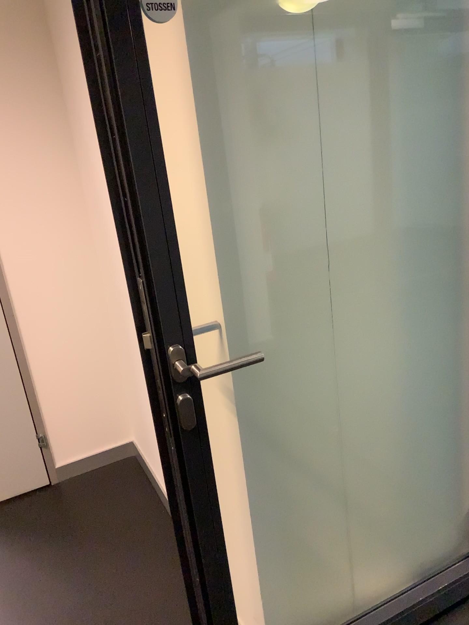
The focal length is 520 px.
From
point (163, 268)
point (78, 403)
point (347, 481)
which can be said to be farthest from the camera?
point (78, 403)

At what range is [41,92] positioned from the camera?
83.2 inches

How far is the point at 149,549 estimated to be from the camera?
1.97 meters

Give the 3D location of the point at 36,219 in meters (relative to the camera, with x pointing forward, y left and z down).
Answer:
(2.21, 0.84, -0.37)

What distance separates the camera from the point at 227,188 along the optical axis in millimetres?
1053

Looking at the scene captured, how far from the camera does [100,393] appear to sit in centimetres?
252

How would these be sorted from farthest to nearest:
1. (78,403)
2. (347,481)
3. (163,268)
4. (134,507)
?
(78,403) → (134,507) → (347,481) → (163,268)

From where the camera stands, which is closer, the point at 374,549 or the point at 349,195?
the point at 349,195

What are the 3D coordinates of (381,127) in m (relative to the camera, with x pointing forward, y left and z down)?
(1.18, -0.34, -0.41)

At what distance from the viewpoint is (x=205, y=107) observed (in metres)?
0.99

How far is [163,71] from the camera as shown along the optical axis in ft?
3.47

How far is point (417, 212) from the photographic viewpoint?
1282 millimetres

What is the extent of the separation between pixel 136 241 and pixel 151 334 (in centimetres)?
17

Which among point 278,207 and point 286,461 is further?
point 286,461

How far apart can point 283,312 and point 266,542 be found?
60 centimetres

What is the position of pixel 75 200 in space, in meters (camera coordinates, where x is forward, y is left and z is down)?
(2.24, 0.68, -0.45)

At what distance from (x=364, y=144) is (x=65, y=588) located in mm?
1775

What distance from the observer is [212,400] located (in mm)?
1172

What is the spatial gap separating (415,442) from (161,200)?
103 centimetres

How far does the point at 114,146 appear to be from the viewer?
2.77 feet

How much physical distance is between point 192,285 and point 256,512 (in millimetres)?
584

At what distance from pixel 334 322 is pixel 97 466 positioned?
1.76 m

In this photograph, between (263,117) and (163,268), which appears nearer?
(163,268)
